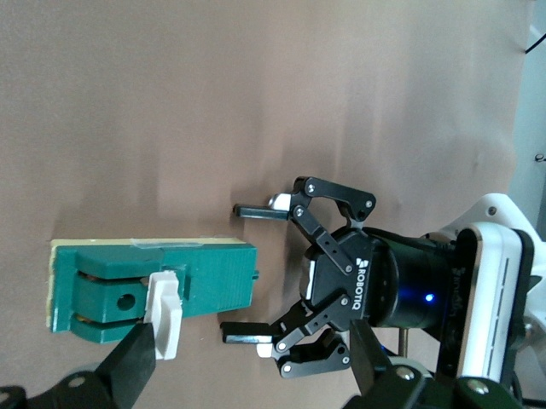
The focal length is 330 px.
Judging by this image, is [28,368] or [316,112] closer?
[28,368]

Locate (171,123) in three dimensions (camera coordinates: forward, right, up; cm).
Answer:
(21.1, -6.7, 5.3)

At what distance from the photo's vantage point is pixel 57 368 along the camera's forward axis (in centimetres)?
19.1

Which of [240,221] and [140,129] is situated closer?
[140,129]

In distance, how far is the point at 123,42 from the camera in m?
0.188

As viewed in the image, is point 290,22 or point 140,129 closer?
point 140,129

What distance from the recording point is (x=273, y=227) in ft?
0.902

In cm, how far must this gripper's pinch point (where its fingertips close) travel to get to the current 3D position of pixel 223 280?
5.7

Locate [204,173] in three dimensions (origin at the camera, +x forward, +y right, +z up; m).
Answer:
(0.230, -0.049, 0.023)

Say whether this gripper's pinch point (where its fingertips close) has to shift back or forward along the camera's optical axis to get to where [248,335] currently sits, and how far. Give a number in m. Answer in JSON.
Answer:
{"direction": "forward", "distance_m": 0.078}

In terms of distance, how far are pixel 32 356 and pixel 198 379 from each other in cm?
11.4

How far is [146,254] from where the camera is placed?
177 millimetres

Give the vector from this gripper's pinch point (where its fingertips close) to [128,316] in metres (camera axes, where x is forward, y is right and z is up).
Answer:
(0.001, -0.063, 0.004)

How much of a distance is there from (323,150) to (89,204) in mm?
192

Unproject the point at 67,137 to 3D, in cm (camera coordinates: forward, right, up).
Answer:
(17.9, -11.3, 3.7)

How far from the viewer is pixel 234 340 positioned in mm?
239

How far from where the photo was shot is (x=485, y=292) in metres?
0.186

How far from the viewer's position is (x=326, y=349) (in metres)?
0.259

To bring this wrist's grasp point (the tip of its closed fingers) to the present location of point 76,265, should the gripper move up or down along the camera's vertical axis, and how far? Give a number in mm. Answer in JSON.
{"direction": "up", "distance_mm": 30}

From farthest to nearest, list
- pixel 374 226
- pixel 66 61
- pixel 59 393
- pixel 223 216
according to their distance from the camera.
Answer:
pixel 374 226 → pixel 223 216 → pixel 66 61 → pixel 59 393

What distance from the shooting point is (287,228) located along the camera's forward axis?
28.5cm

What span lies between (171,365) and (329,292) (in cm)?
12.6

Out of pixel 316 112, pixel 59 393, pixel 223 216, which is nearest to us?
pixel 59 393

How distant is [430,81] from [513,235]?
0.260 m

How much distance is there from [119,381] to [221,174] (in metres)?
0.151

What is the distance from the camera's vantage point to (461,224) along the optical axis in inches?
10.17

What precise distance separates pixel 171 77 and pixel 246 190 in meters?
0.094
